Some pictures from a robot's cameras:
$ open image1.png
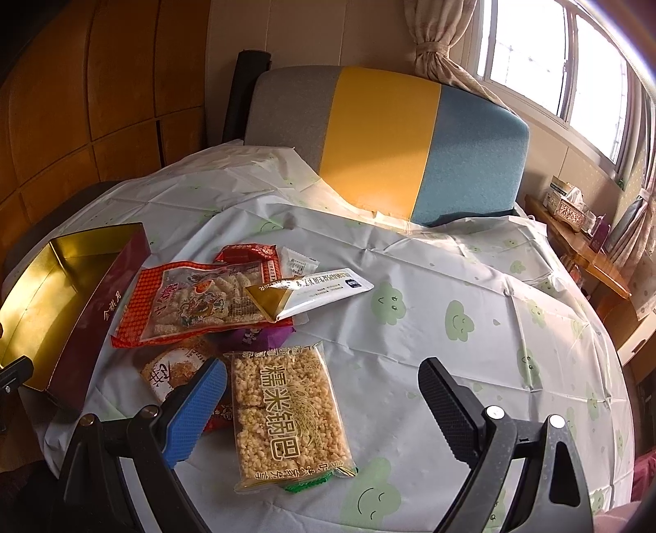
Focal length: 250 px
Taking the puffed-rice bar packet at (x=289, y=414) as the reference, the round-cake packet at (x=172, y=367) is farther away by 0.9 inches.
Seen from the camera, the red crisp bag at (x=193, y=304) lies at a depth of 8.8 inches.
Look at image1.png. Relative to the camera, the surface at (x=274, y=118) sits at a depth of 32.9 inches.
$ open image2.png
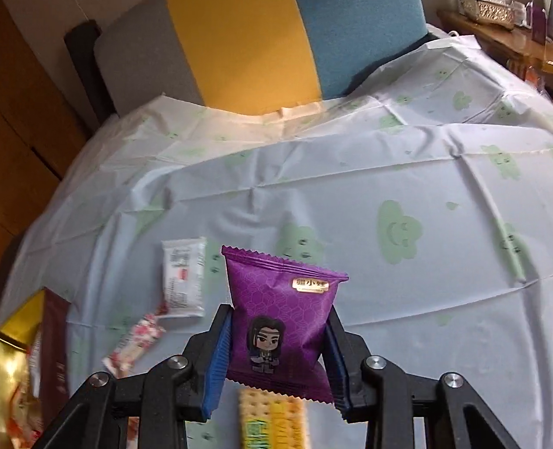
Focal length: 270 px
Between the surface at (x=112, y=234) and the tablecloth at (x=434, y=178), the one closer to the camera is the tablecloth at (x=434, y=178).
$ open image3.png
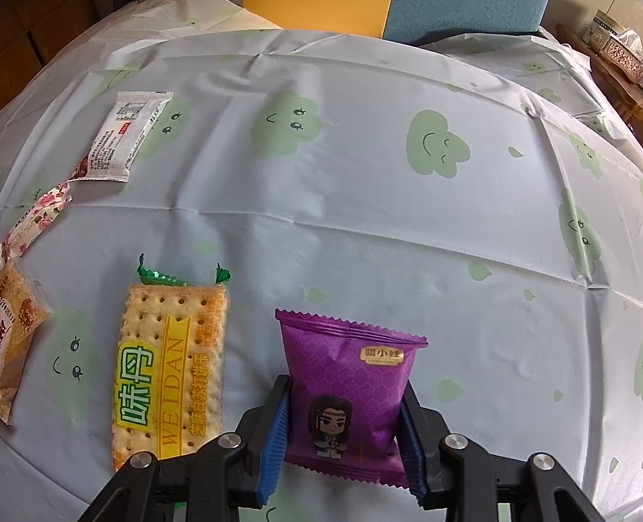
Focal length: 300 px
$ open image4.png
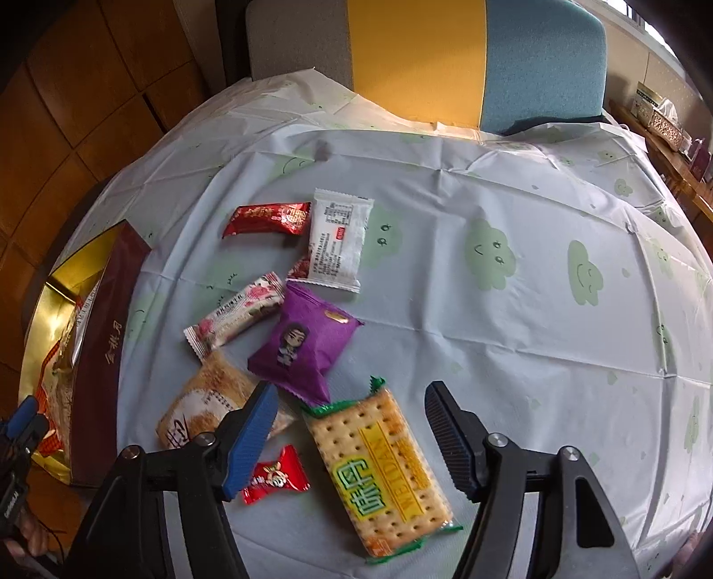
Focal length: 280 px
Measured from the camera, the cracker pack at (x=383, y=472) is 4.8 inches away.
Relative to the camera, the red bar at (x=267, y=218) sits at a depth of 8.2 inches.
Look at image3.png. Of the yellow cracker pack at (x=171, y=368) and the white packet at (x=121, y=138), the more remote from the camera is the white packet.
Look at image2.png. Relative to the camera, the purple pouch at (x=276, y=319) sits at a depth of 3.8 inches.
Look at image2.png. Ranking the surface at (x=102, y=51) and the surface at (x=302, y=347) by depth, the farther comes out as the surface at (x=102, y=51).
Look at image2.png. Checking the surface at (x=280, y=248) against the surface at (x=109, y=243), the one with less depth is the surface at (x=280, y=248).
